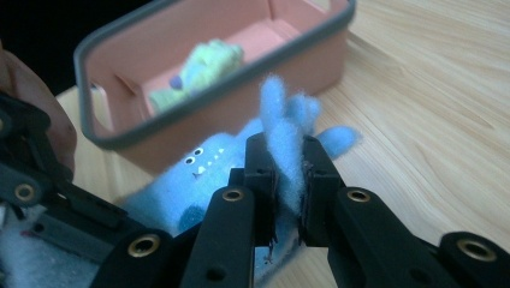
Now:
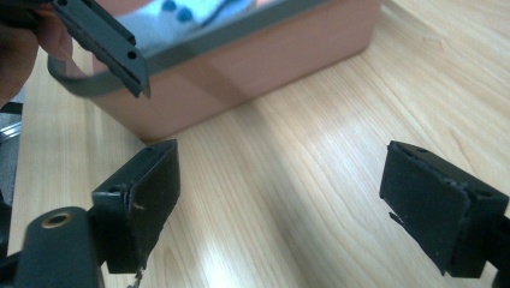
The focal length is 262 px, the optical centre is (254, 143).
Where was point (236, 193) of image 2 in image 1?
hidden
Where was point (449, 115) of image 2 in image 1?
[413, 131]
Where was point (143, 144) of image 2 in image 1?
hidden
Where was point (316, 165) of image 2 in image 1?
hidden
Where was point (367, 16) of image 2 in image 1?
[335, 57]
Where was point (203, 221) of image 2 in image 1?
hidden
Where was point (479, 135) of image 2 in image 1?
[438, 145]
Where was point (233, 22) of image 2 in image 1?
[226, 80]
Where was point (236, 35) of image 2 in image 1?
[229, 89]
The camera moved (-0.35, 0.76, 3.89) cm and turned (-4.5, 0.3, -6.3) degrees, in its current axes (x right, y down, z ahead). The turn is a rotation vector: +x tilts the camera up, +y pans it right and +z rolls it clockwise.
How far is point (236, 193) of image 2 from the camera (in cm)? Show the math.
Match in image 1: hidden, so can't triangulate
Depth ~ 19.9 cm
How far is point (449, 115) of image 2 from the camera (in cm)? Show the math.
Match in image 1: (413, 131)
Lens distortion: small
With the camera's turn undone = (413, 131) rotated by (4.5, -0.3, 6.3) degrees = (413, 128)
Parallax in x = 413 - 449 = -36 px
Pixels from centre = 413 - 254 = 159 px
Depth = (focal length * move right - pixels from centre * move ahead) / parallax = (262 * (-0.35) - 159 * 3.89) / (-36) = (-91.7 - 618.51) / (-36) = -710.21 / (-36) = 19.7 cm
